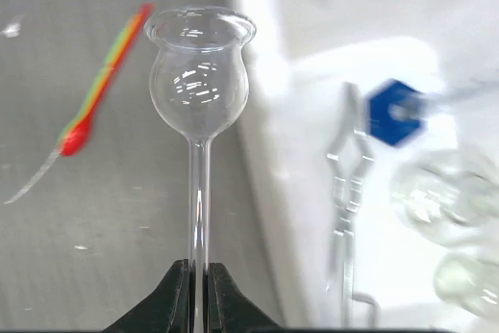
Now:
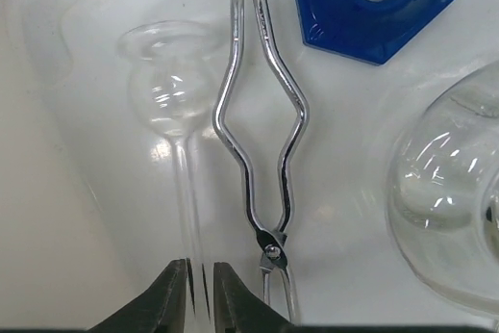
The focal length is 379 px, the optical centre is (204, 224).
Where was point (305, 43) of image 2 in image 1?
[370, 134]
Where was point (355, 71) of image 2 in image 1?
[384, 148]
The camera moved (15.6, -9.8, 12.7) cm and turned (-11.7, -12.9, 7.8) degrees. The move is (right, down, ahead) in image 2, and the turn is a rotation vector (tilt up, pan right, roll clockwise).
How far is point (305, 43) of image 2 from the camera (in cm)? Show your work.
In image 1: (370, 134)
Lens distortion: small
Corrected for the turn = (370, 134) rotated by (11.7, 12.9, -7.8) degrees = (482, -8)
Shift in x = 482 − 305 = 177 px
Pixels from centre = 482 − 204 = 278 px
Depth = (focal length × move right − pixels from centre × move ahead) / shift = (379 × 15.6 − 278 × 12.7) / 177 = (5912.4 − 3530.6) / 177 = 2381.8 / 177 = 13.5 cm
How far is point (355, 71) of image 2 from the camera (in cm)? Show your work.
In image 1: (384, 148)
Lens distortion: small
Corrected for the turn = (384, 148) rotated by (11.7, 12.9, -7.8) degrees = (503, 6)
Shift in x = 503 − 355 = 148 px
Pixels from centre = 503 − 204 = 299 px
Depth = (focal length × move right − pixels from centre × move ahead) / shift = (379 × 15.6 − 299 × 12.7) / 148 = (5912.4 − 3797.3) / 148 = 2115.1 / 148 = 14.3 cm
